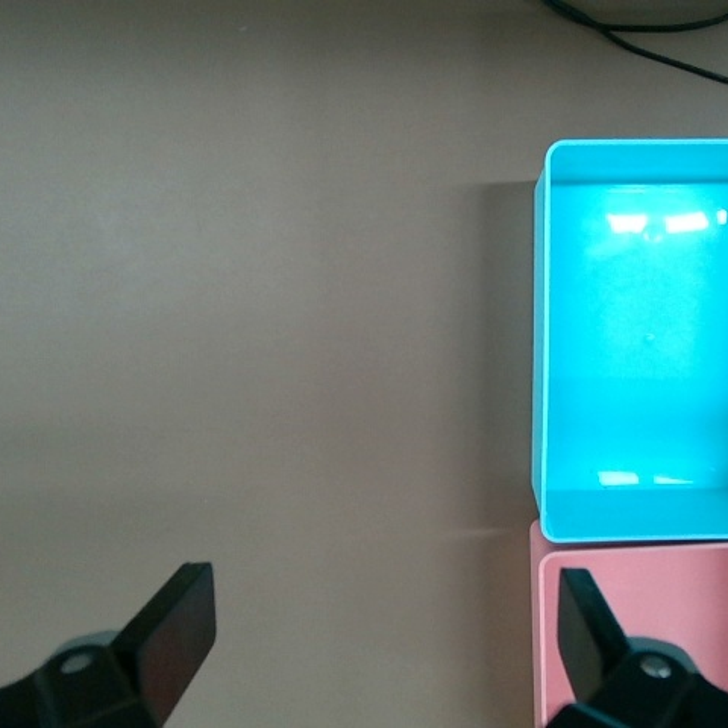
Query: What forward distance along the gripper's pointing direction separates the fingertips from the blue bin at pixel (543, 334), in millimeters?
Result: It's 314 millimeters.
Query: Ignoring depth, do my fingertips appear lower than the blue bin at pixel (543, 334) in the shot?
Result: Yes.
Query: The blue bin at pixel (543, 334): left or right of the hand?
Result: Right, I think.
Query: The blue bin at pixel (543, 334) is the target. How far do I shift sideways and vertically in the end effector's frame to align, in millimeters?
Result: Shift 105 millimeters right and 49 millimeters up.
